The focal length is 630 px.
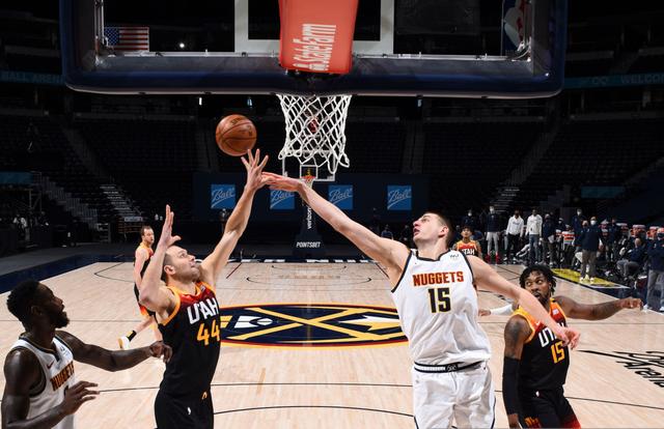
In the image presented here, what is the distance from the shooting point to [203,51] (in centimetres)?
539

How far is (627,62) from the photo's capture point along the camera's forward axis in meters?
29.0

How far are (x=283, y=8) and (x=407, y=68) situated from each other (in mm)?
1086

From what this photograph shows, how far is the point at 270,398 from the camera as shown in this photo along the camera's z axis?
257 inches

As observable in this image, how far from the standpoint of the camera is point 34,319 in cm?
299

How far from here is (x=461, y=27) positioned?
501cm

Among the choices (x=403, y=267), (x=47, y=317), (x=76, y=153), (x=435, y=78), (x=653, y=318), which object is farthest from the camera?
(x=76, y=153)

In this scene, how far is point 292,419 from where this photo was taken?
19.4 feet

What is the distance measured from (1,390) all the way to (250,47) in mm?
4522

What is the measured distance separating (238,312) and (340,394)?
4.83 m

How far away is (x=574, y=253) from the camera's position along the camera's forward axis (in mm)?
18562

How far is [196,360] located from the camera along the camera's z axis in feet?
11.9

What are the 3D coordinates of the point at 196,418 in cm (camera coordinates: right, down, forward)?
(-78, 118, 361)

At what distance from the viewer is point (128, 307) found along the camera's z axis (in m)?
11.6

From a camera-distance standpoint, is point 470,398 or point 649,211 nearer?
point 470,398

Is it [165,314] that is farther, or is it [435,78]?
[435,78]

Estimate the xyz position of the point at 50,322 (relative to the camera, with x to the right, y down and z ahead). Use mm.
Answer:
(-1358, 523, 3020)

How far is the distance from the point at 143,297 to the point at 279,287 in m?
10.6

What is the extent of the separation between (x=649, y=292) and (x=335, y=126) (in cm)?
716

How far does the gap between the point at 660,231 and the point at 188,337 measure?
422 inches

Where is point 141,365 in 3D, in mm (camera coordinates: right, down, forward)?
(-2363, 1874, 7773)

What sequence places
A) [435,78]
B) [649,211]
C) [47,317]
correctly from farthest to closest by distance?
[649,211], [435,78], [47,317]

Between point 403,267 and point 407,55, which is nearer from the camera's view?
point 403,267
